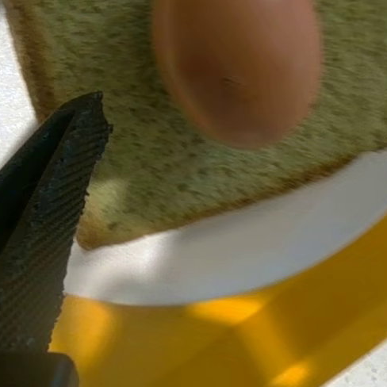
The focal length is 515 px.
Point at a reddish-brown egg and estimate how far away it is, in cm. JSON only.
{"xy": [235, 36], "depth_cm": 12.3}
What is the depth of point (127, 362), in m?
0.232
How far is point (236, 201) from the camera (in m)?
0.180
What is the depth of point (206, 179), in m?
0.171
